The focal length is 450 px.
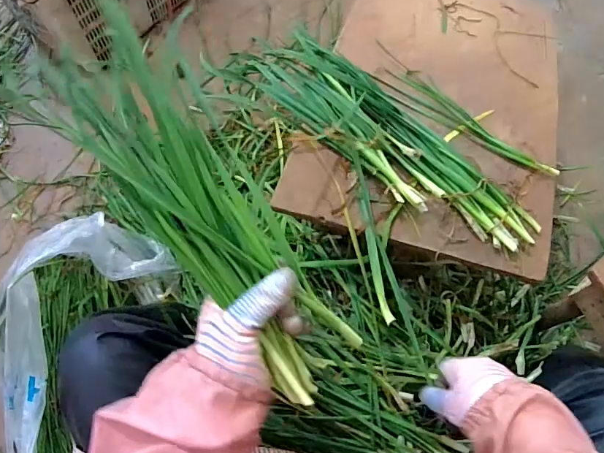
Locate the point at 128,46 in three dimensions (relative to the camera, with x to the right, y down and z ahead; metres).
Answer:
(-0.466, -0.483, 1.071)

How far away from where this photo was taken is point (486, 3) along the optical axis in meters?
0.663

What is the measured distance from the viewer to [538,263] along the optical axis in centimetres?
48.2

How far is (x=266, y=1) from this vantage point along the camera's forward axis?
1177 millimetres

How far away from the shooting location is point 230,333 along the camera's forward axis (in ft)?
1.026

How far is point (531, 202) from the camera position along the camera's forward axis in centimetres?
51.6

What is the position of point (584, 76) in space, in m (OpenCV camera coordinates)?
(0.786, -0.440, 1.036)

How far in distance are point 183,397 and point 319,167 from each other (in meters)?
0.334

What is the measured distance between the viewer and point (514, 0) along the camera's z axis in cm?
68.3

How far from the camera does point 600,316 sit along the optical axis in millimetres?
478

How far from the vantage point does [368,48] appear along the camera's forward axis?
618 mm

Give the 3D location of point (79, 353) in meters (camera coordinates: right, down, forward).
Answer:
(-0.215, 0.117, 0.380)

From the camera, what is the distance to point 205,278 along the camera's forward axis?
0.332 meters

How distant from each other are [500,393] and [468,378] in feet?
0.139

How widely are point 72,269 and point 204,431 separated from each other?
23.38 inches
